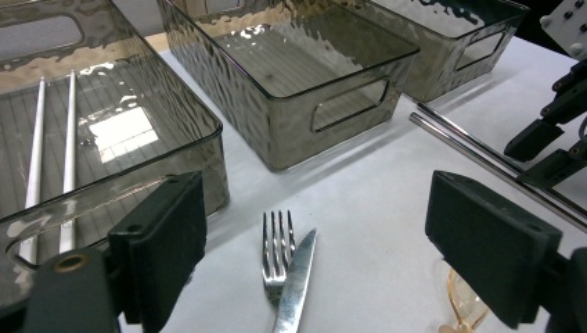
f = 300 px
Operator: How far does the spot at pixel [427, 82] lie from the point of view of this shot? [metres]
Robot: 0.316 metres
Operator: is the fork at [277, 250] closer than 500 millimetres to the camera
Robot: Yes
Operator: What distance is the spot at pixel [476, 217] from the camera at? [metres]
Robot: 0.076 metres
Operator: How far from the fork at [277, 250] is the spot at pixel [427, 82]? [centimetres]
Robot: 23.7 centimetres
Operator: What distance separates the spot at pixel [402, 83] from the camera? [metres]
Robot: 0.278 metres
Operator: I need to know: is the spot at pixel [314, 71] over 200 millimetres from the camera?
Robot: Yes
